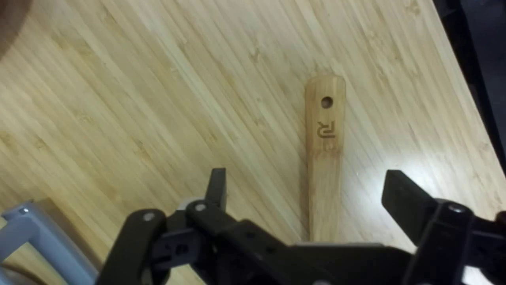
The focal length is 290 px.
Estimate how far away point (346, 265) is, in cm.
8.6
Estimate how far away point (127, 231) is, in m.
0.10
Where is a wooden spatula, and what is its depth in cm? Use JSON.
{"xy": [325, 87], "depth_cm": 19.0}
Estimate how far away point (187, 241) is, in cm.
11.3
